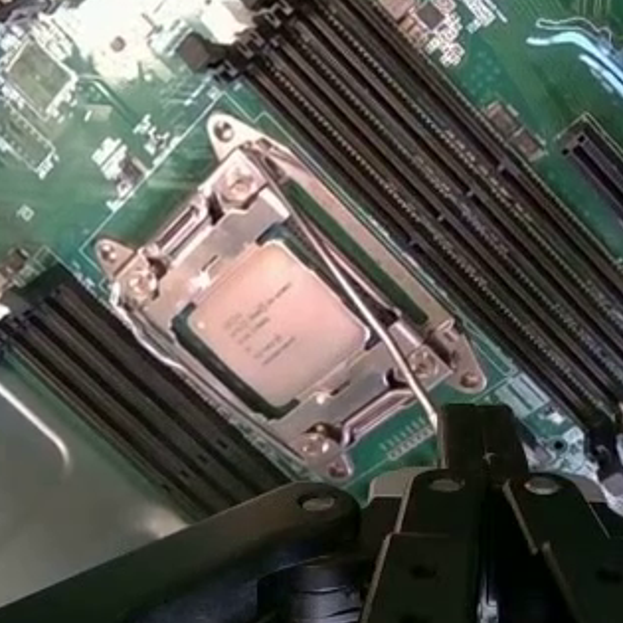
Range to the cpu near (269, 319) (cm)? 21.6
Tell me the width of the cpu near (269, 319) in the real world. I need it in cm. 4.0
